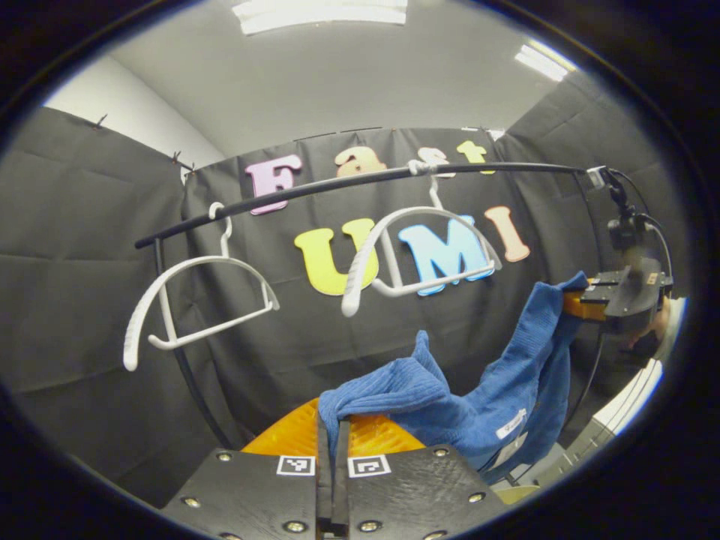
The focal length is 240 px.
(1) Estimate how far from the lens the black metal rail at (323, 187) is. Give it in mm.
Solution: 316
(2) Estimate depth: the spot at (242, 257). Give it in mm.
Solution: 933
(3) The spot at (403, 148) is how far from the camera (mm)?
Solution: 1107
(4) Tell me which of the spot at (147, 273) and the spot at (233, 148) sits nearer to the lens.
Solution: spot at (147, 273)
